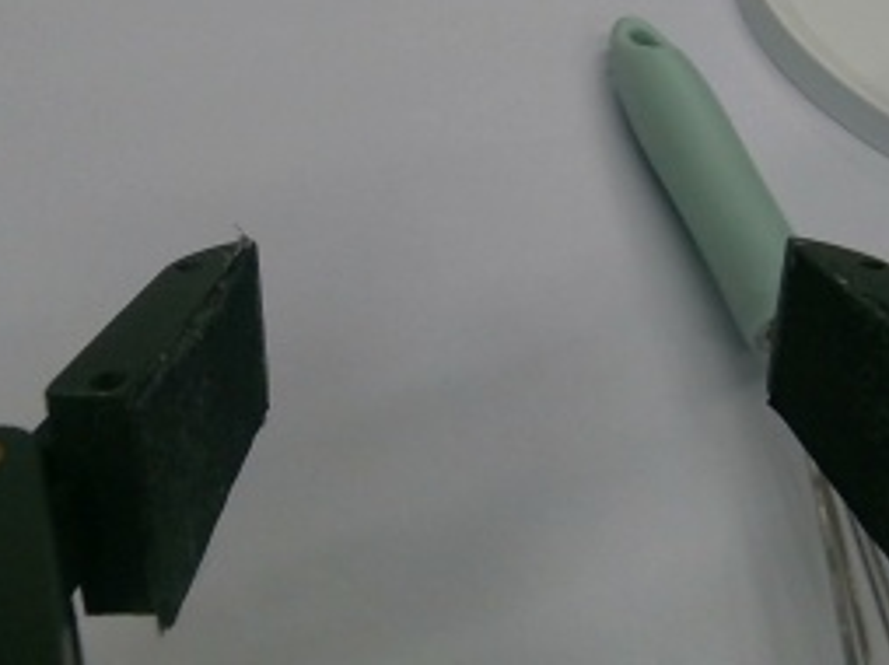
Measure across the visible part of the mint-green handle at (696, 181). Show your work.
Real size ≈ 2.3 cm
Edges: (668, 197), (748, 154)
Size in pixels = √((748 - 668)² + (197 - 154)²) = 91 px
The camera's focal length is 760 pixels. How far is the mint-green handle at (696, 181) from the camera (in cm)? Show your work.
Distance from the camera = focal length × real size / size in pixels = 760 × 2.3 / 91 = 19.2 cm
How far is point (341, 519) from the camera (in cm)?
15.5
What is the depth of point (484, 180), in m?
0.216
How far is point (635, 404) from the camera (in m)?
0.177
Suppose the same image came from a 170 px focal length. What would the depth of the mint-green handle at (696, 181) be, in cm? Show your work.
Distance from the camera = focal length × real size / size in pixels = 170 × 2.3 / 91 = 4.3 cm
